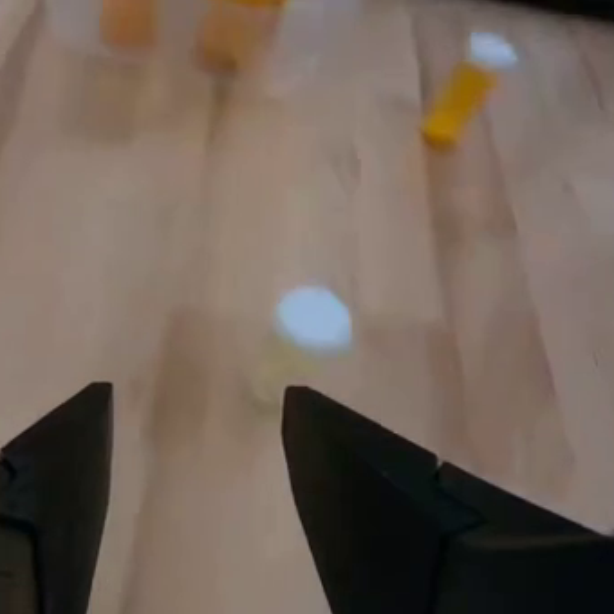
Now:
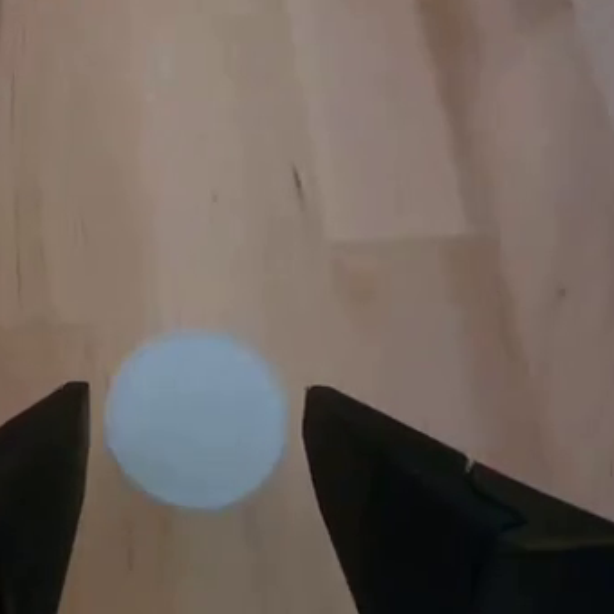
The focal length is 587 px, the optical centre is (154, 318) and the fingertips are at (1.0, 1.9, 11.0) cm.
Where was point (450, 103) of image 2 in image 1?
[441, 257]
